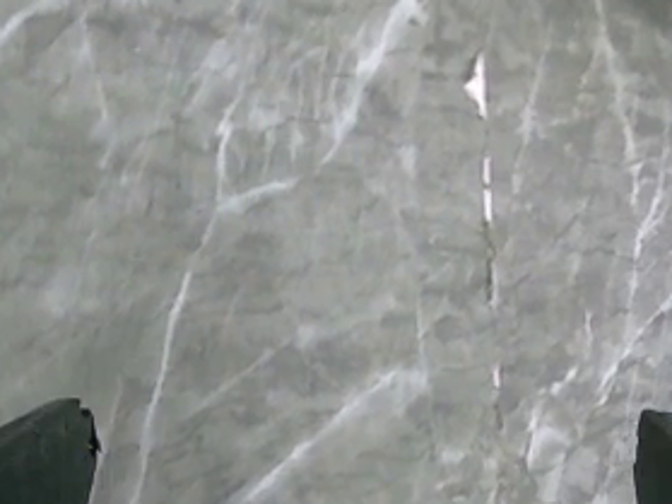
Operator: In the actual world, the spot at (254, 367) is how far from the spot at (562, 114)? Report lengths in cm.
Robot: roughly 17.9 centimeters
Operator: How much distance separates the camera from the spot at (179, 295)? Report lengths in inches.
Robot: roughly 10.2 inches
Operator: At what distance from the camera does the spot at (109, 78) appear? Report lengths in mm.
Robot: roughly 258 millimeters
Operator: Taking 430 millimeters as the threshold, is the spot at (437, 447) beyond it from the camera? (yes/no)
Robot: no
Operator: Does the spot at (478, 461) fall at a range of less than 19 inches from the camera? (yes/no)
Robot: yes
